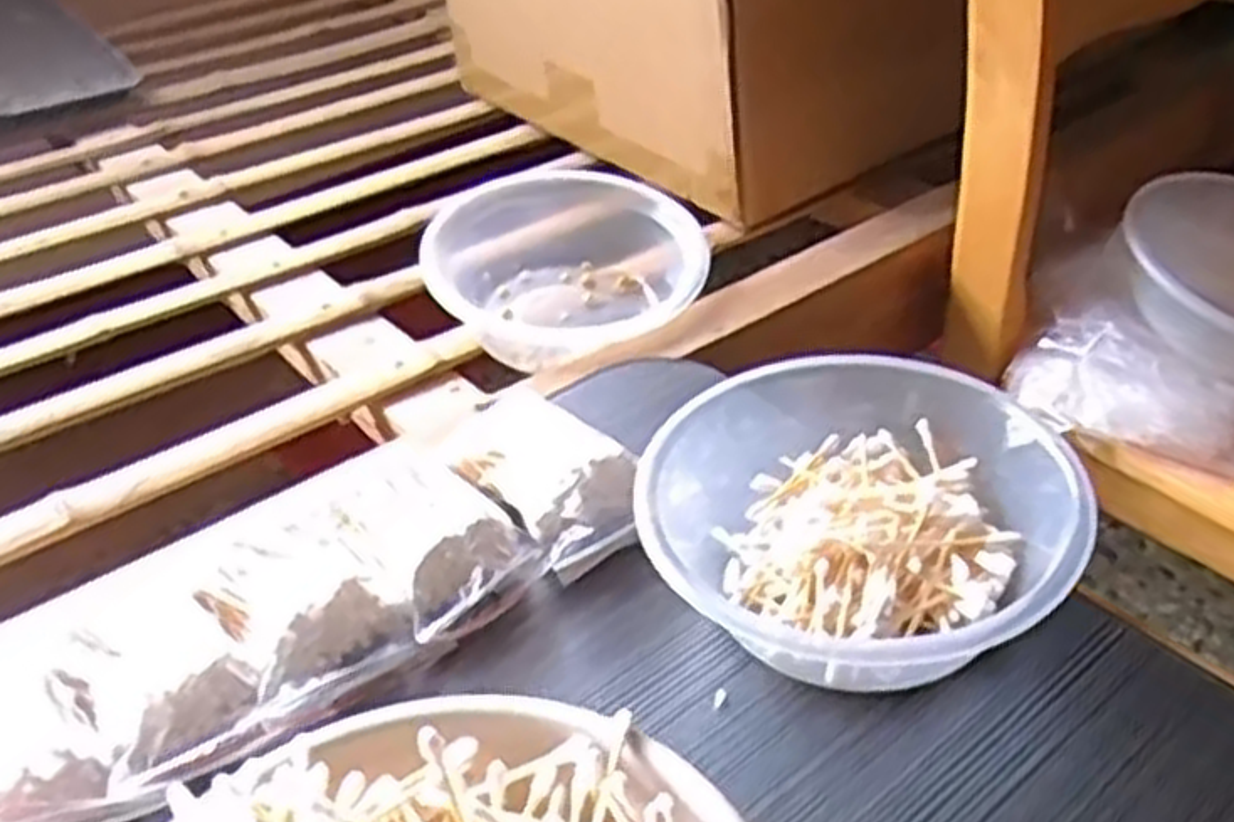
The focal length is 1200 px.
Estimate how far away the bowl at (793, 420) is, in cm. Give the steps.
Edge pixels: (633, 520), (1096, 520)
Real span ≈ 18.7 cm
Span in pixels = 1096 − 633 = 463 px
Distance from the camera = focal length × real span ÷ span in pixels = 1200 × 18.7 ÷ 463 = 48.5 cm
